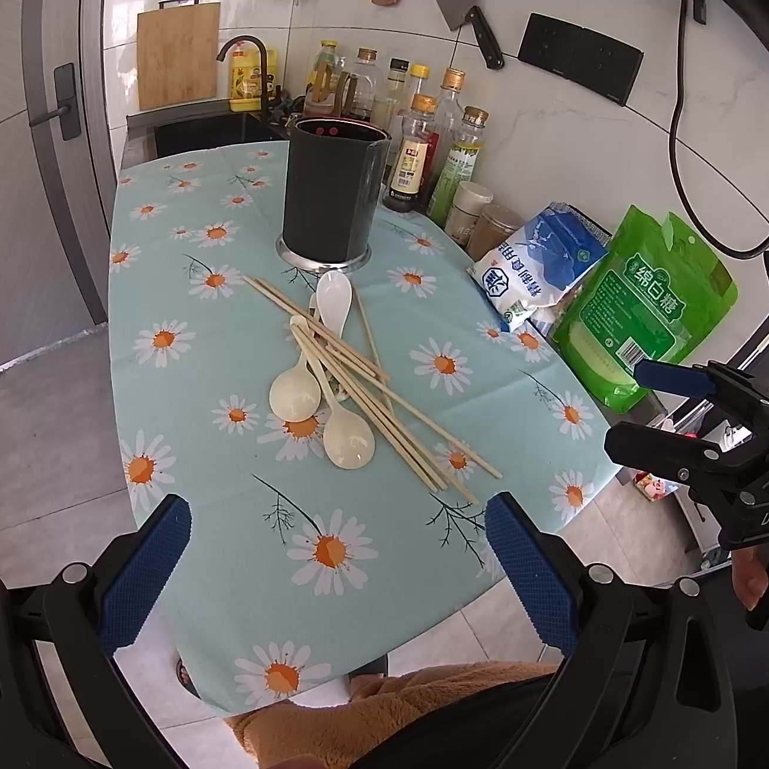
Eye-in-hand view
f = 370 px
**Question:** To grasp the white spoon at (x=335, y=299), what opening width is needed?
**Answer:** ~3.9 cm.

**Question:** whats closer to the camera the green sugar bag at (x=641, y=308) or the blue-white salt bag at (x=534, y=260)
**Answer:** The green sugar bag.

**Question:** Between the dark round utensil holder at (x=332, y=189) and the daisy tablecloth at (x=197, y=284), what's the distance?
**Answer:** ~18.0 cm.

